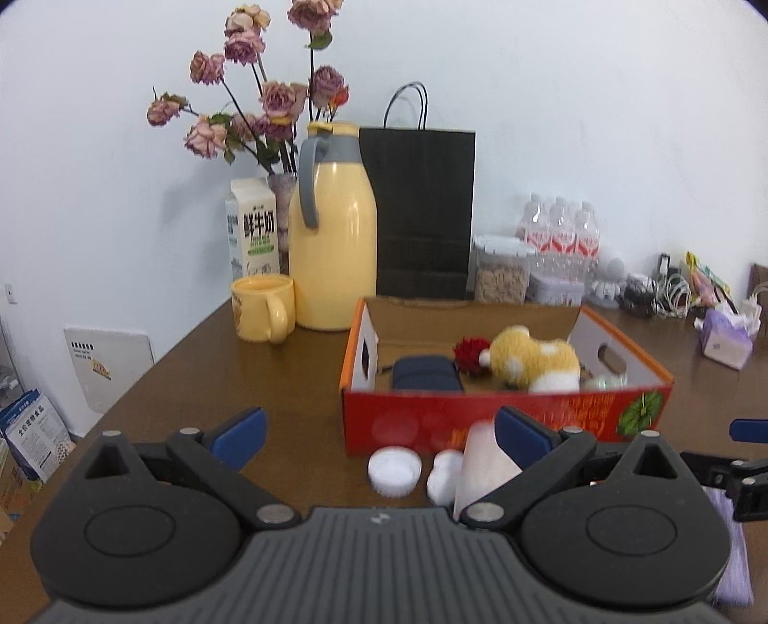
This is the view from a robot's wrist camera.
1. Which way does the white round lid have to go in the picture to reach the yellow thermos? Up or down?
Up.
2. Image-space vertical direction needed to move the dark blue pouch onto the white round lid: up or down?
Down.
3. In the camera image, is the red flower up or down from the white round lid?
Up.
4. Keeping the white round lid where it is, which way must the yellow plush toy be moved to reach it, right or left?
Left.
5. Keeping the yellow thermos where it is, which way must the yellow plush toy be moved to reach it, right or left?
Left.
6. The cereal container at (500, 270) doesn't move, so does the dark blue pouch have to travel farther from the camera or closer to the camera to get to it?
Farther.
